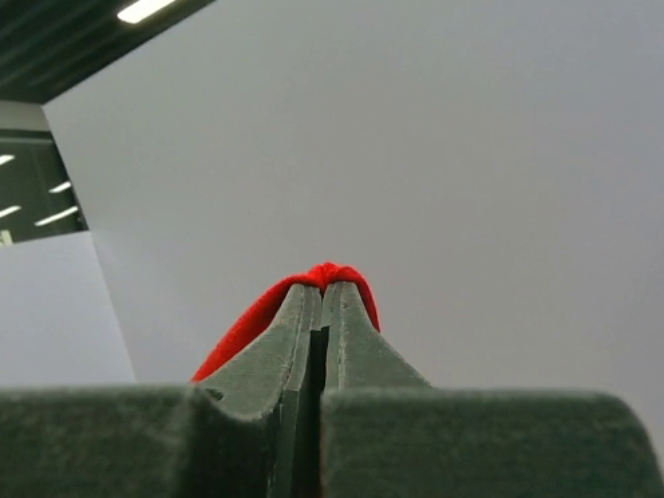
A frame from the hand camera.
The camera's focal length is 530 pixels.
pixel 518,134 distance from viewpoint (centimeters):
65.2
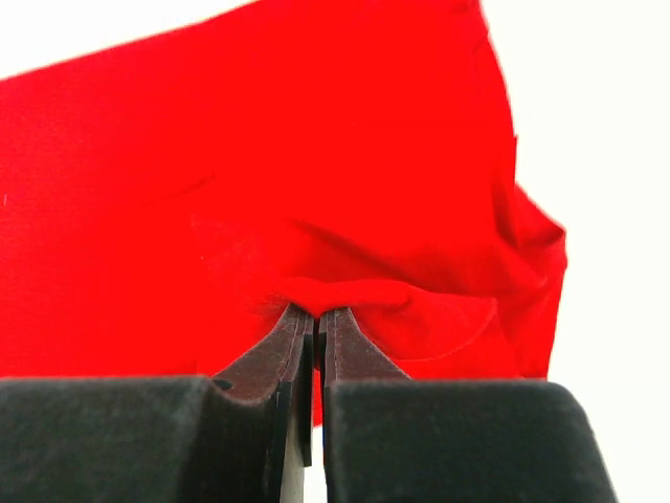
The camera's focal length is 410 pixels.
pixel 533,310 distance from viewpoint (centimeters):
27.3
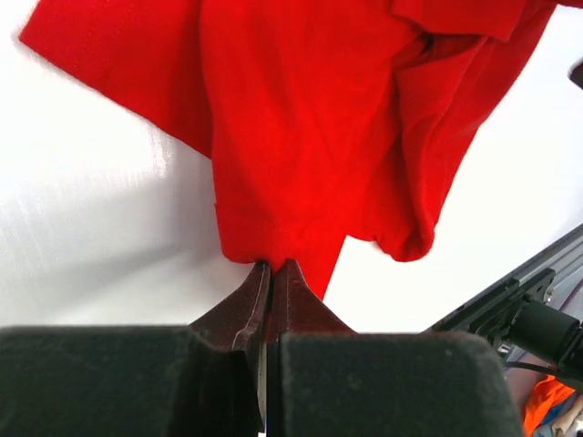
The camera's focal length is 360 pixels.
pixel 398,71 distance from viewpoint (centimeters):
17.9
